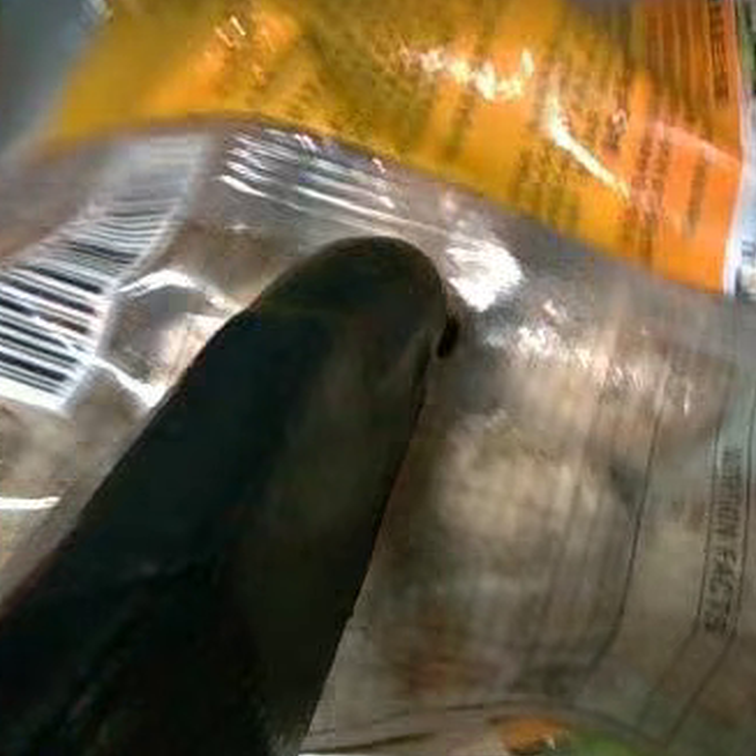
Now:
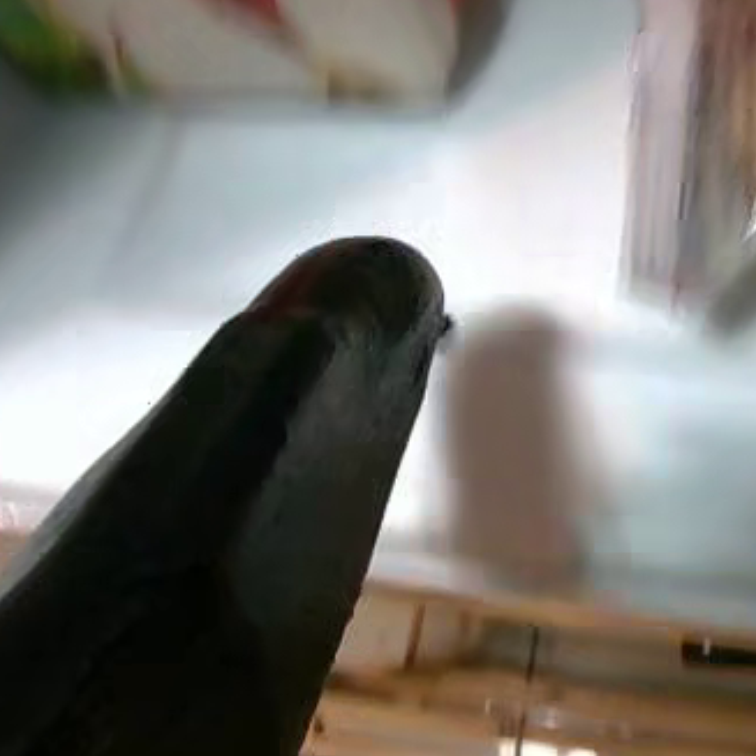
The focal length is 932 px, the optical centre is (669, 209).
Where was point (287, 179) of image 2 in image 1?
out of view
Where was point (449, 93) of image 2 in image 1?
out of view
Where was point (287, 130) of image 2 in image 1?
out of view
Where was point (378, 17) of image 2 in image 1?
out of view
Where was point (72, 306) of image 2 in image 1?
out of view
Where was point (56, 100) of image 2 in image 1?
out of view
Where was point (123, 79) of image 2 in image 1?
out of view
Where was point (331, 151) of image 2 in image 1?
out of view
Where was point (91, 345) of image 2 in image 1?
out of view
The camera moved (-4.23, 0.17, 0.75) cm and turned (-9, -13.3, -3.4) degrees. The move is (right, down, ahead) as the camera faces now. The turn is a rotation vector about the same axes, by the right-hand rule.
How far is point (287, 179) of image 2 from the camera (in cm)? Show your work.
In image 1: out of view, so can't triangulate
Estimated depth ≈ 13.7 cm
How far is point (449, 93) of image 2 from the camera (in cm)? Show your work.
In image 1: out of view, so can't triangulate
Estimated depth ≈ 14.0 cm
